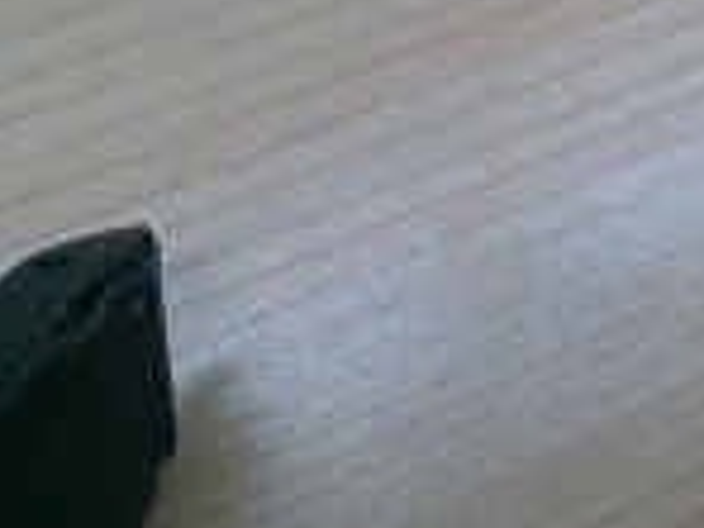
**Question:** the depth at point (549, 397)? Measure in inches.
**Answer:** 4.1

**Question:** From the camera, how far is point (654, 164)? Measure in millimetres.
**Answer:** 114

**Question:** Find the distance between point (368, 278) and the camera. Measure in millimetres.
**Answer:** 112

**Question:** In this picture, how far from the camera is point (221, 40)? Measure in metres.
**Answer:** 0.128

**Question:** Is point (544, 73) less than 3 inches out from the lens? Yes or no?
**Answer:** no

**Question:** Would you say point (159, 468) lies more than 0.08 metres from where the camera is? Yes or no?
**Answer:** yes

